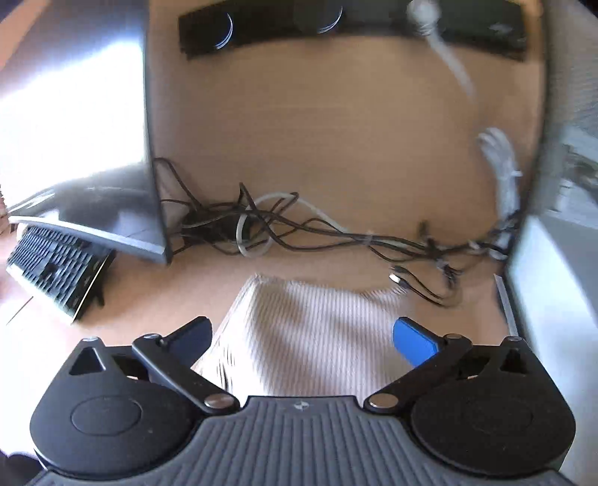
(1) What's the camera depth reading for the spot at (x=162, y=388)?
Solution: 5.6 cm
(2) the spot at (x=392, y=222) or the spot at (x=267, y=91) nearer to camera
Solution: the spot at (x=267, y=91)
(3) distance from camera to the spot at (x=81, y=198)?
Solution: 27.9 cm
